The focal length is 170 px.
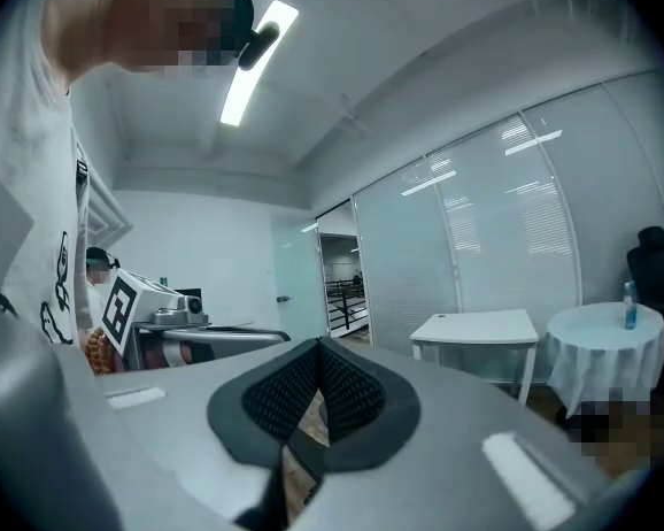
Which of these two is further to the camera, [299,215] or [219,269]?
[299,215]

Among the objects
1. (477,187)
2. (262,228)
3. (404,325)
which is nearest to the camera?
(477,187)

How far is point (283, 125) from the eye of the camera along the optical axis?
2099 millimetres

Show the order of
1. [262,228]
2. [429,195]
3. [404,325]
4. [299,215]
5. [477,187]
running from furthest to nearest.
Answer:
[299,215] → [262,228] → [404,325] → [429,195] → [477,187]

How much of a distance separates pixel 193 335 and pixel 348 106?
2.925 meters

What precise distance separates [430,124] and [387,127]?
0.594 metres

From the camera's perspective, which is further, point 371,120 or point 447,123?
point 371,120

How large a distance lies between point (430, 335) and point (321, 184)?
277.3cm

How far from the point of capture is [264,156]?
2647 millimetres

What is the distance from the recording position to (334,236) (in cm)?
326.2

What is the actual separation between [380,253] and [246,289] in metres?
1.902

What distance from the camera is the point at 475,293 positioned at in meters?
1.382

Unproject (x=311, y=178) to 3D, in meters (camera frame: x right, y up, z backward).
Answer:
(-0.374, 1.653, -3.073)

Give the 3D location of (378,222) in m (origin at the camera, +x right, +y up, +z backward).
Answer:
(0.595, 0.545, -2.143)

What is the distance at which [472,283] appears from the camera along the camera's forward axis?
139.7 centimetres

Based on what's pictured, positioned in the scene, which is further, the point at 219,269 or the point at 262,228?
the point at 262,228

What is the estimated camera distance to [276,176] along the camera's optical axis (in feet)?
9.044

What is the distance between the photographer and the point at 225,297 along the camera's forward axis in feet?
6.977

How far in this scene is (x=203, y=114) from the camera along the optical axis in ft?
4.674

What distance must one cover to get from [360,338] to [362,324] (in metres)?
0.642

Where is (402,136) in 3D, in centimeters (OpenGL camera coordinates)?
(90.1, 159.7, -178.0)

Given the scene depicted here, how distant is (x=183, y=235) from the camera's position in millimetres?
1839

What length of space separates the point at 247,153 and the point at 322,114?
141.1 centimetres
